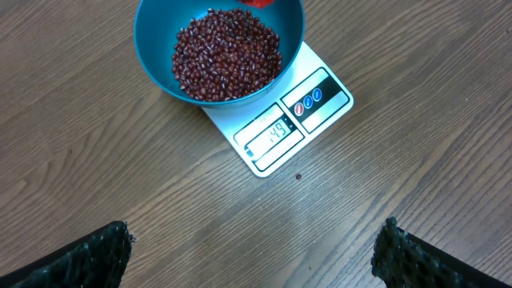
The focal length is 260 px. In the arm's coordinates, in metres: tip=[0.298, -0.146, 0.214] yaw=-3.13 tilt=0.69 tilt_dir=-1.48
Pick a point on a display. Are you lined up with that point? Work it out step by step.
Display: at (278, 131)
Spot straight below the gripper: (267, 215)
Error right in the picture ≈ 0.012 m
Error up in the picture ≈ 0.097 m
Picture right, in the arm's axes = (cos(yaw), sin(yaw)) = (cos(-3.13), sin(-3.13)) = (-1.000, -0.012)
Picture up, in the arm's axes = (-sin(yaw), cos(yaw)) = (0.012, -1.000)
Move = error right × picture right + error up × picture up = 0.012 × (-1.000, -0.012) + 0.097 × (0.012, -1.000) = (-0.011, -0.097) m
Target = tip + move = (0.298, -0.146) + (-0.011, -0.097) = (0.287, -0.243) m
Distance to move = √((-0.011)² + (-0.097)²) = 0.098 m
Lined up (within 0.02 m)? 0.098 ≥ 0.02, so no
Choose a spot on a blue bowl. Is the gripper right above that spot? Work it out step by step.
Blue bowl: at (164, 15)
Spot straight below the gripper: (267, 215)
Error right in the picture ≈ -0.114 m
Error up in the picture ≈ 0.216 m
Picture right, in the arm's axes = (cos(yaw), sin(yaw)) = (cos(-3.13), sin(-3.13)) = (-1.000, -0.012)
Picture up, in the arm's axes = (-sin(yaw), cos(yaw)) = (0.012, -1.000)
Move = error right × picture right + error up × picture up = -0.114 × (-1.000, -0.012) + 0.216 × (0.012, -1.000) = (0.117, -0.215) m
Target = tip + move = (0.298, -0.146) + (0.117, -0.215) = (0.415, -0.361) m
Distance to move = √(0.117² + (-0.215)²) = 0.245 m
Lined up (within 0.02 m)? 0.245 ≥ 0.02, so no
